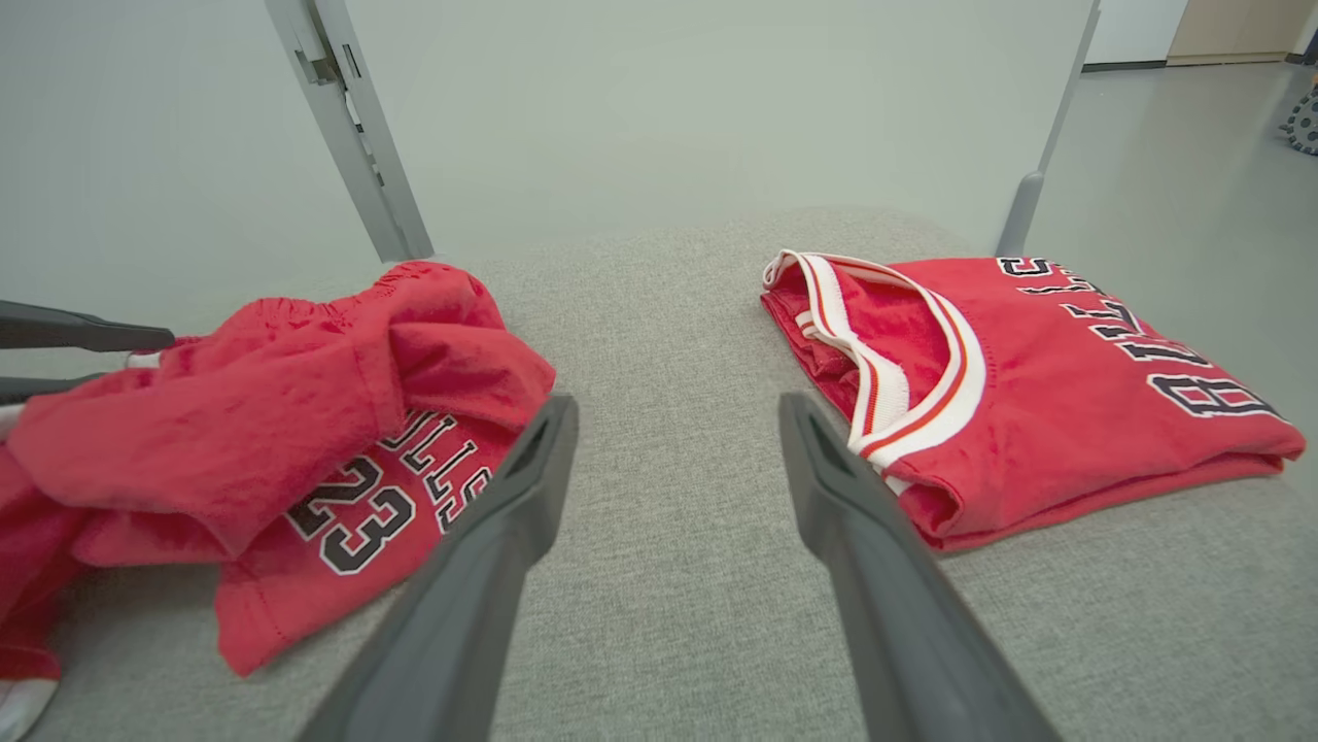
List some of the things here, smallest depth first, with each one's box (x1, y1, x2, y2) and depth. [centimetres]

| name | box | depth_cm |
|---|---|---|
| folded red jersey | [7, 263, 554, 675] | 15.0 |
| folded red jersey | [762, 251, 1306, 549] | 20.8 |

